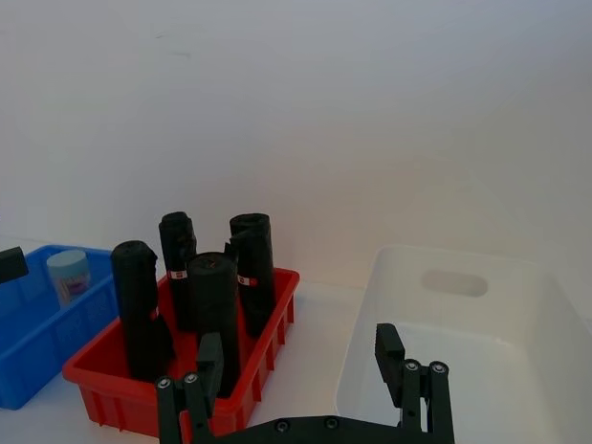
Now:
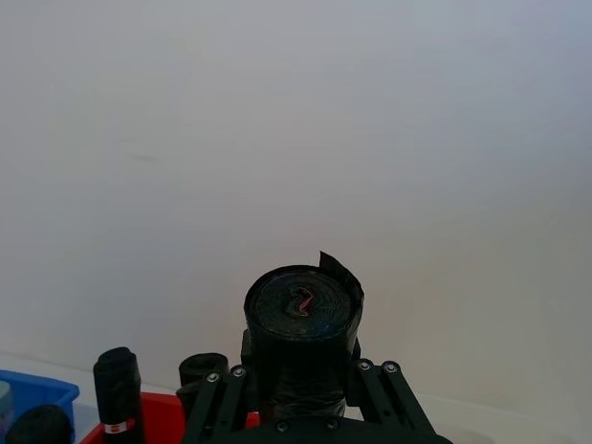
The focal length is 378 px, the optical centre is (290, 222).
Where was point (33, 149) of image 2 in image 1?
[74, 52]
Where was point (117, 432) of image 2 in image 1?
[180, 278]
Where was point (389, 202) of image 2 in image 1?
[405, 85]
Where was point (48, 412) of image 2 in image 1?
[136, 244]
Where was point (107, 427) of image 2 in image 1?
[173, 273]
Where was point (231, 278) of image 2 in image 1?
[263, 164]
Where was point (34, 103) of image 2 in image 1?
[72, 5]
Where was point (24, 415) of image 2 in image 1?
[119, 246]
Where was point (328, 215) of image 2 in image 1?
[350, 101]
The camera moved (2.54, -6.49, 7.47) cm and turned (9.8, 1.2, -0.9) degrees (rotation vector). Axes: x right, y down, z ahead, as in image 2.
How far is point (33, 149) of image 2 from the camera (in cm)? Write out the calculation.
Same point in image 1: (74, 52)
Lens distortion: small
Corrected for the turn = (74, 52) rotated by (-9.8, -1.2, 0.9) degrees = (79, 120)
Parallax in x = 79 - 33 = 46 px
Pixels from centre = 79 - 290 = -211 px
Depth = (focal length * move right - pixels from centre * move ahead) / parallax = (378 * 2.54 - (-211) * 7.47) / 46 = (960.12 - (-1576.17)) / 46 = 2536.29 / 46 = 55.1 cm
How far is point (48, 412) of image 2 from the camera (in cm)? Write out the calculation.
Same point in image 1: (136, 244)
Lens distortion: small
Corrected for the turn = (136, 244) rotated by (-9.8, -1.2, 0.9) degrees = (122, 308)
Parallax in y = 308 - 412 = -104 px
Pixels from centre = 308 - 222 = 86 px
Depth = (focal length * move down - pixels from centre * move ahead) / parallax = (378 * (-6.49) - 86 * 7.47) / (-104) = (-2453.22 - 642.42) / (-104) = -3095.64 / (-104) = 29.8 cm
